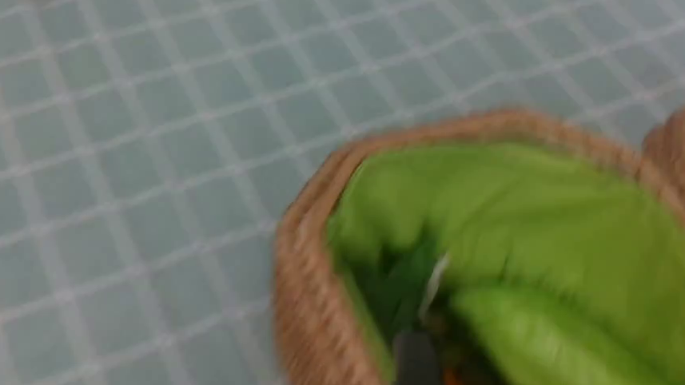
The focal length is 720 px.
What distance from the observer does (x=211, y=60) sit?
1.676ft

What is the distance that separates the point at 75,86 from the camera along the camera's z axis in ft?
1.605

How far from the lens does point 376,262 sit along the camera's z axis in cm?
33.1

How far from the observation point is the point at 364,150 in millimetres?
308

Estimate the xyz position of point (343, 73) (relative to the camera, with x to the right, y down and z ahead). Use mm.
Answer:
(0, -84, 510)

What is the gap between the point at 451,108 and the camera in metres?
0.495

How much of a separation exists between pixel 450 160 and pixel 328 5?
273 mm

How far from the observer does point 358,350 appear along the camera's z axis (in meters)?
0.255

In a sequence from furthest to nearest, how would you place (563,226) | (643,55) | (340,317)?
(643,55)
(563,226)
(340,317)

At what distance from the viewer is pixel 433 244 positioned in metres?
0.333

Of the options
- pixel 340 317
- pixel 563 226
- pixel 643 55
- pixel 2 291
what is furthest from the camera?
pixel 643 55

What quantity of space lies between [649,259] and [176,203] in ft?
0.869

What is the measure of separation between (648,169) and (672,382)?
0.089m

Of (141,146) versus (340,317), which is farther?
(141,146)

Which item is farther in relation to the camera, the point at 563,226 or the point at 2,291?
the point at 2,291

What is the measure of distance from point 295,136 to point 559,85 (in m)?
0.190

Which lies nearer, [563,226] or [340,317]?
[340,317]

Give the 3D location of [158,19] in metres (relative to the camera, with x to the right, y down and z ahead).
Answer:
(-0.135, -0.127, 0.531)

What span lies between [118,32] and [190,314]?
234mm

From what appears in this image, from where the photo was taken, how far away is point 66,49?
50.8 cm

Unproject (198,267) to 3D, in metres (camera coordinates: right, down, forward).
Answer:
(-0.083, 0.043, 0.415)

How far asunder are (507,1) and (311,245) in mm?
358

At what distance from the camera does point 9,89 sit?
484 millimetres
